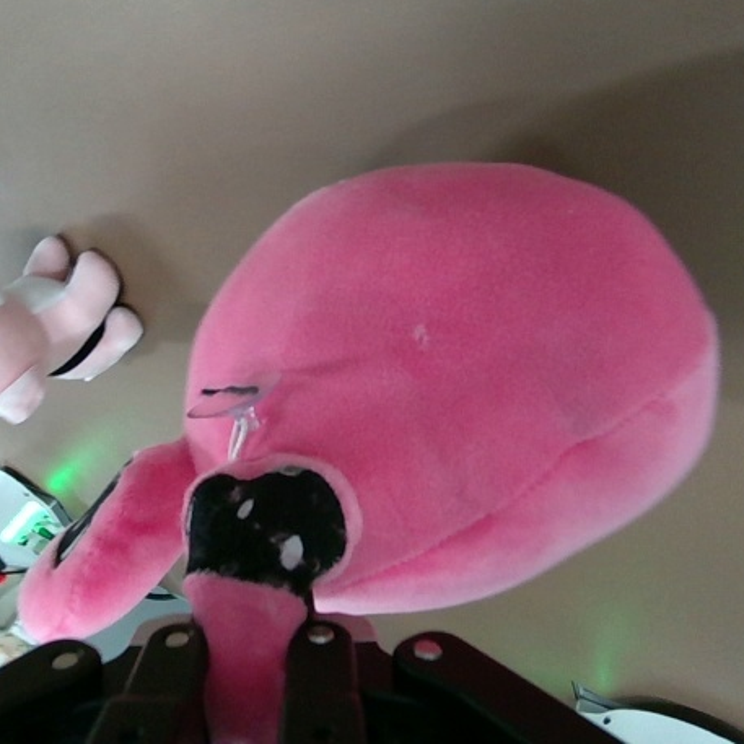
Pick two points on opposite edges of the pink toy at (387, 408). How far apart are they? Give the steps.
Real size ≈ 22.4 cm
Opposite edges: (29, 627), (661, 241)
Apparent size = sqrt((661 - 29)^2 + (627 - 241)^2) = 741 px
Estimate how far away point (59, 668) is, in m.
0.106
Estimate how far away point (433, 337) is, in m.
0.160
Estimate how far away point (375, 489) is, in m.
0.145
